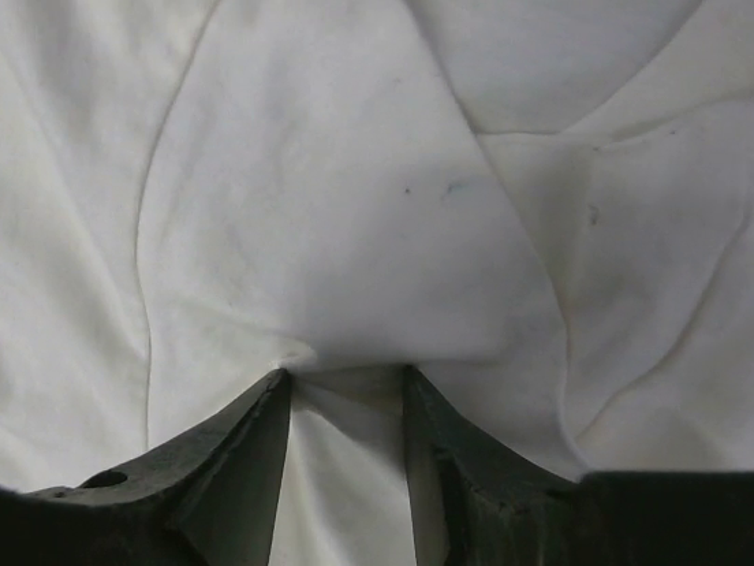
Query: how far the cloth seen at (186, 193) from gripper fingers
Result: 6.5 centimetres
